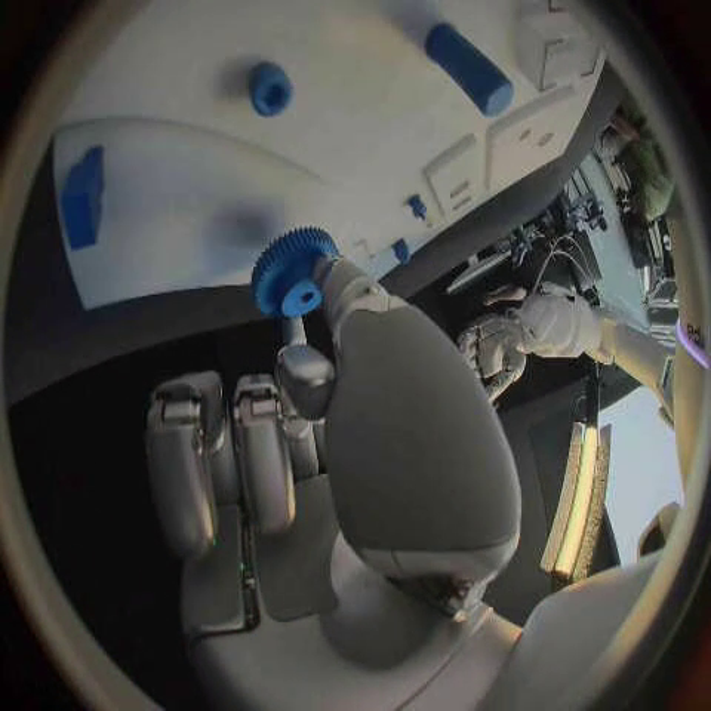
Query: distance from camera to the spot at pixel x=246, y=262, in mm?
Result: About 148mm.
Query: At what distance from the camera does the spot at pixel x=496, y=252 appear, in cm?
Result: Looks like 121.0cm.
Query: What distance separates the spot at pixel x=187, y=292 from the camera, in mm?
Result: 133mm or so.
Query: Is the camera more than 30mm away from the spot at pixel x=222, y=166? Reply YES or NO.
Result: YES.
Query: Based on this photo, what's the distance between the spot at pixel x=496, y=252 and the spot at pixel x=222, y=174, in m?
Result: Around 1.735m.
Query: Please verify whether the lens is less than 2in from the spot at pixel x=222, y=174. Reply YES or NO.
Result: NO.
